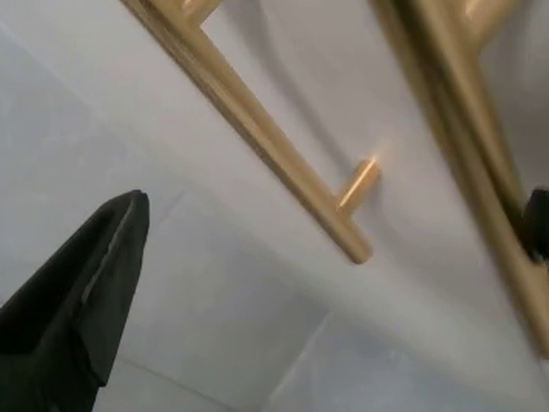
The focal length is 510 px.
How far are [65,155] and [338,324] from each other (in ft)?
1.747

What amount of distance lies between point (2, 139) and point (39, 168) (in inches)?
1.77

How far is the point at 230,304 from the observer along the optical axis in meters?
0.740

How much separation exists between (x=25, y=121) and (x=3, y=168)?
0.053 m

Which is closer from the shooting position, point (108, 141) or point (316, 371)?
point (108, 141)

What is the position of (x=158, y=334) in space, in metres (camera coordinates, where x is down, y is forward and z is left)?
(0.173, 0.680, 0.156)

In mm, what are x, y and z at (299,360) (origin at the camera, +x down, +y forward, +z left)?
(269, 865, -45)

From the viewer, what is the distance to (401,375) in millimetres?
766

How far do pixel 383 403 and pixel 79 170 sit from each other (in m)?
0.548

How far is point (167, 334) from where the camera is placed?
0.690 metres

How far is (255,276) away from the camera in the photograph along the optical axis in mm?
749

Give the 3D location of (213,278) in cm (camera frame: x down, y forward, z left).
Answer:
(10.2, 70.7, 8.5)

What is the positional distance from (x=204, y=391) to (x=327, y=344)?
0.227 metres

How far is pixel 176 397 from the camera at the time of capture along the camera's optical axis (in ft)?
2.402

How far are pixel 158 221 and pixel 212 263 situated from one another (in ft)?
0.343

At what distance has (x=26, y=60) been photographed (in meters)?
0.502

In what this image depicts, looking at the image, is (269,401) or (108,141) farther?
(269,401)

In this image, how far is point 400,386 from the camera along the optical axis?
757 mm

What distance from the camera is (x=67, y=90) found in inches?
20.79

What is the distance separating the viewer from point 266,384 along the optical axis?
836mm

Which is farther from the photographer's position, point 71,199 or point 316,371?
point 316,371
